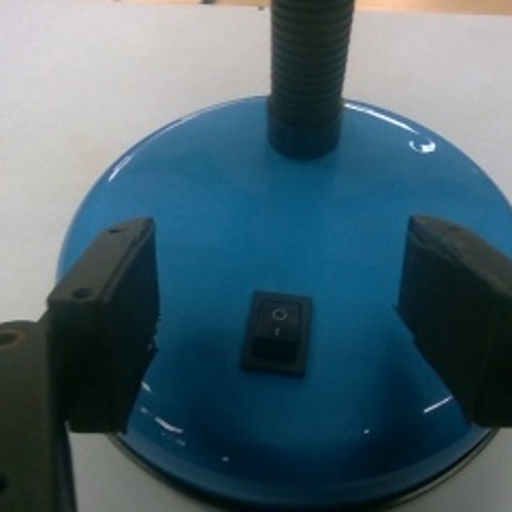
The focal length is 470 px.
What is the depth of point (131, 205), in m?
0.14
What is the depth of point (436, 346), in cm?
8.6
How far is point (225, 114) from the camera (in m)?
0.16
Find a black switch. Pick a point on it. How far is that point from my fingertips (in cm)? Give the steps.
Where the fingertips would meet: pixel (283, 282), depth ≈ 11.2 cm
Black switch: pixel (280, 312), depth ≈ 11.2 cm
Ahead = object depth - fingertip depth = 11.2 - 11.2 = 0.0 cm
Right of the fingertips ≈ -0.1 cm
Down from the fingertips ≈ 0.7 cm
Straight-line distance = √(ahead² + right² + down²) = √(0.0² + (-0.1)² + 0.7²) = 0.7 cm
